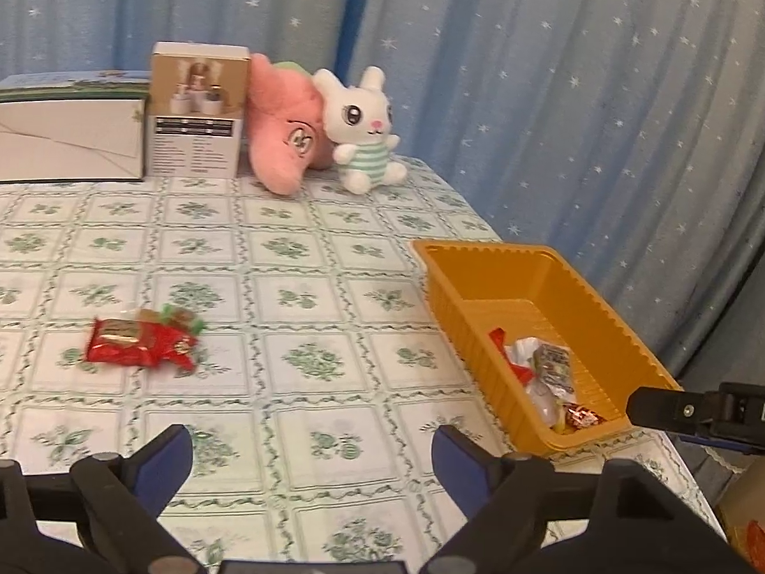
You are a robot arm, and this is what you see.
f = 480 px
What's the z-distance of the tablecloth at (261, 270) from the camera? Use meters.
0.508 meters

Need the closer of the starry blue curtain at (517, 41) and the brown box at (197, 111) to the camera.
the brown box

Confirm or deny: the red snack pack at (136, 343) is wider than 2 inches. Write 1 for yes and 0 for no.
0

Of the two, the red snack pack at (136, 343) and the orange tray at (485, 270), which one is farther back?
the orange tray

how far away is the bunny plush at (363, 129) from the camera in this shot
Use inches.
25.5 inches

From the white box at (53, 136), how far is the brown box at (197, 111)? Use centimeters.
20.6 centimeters

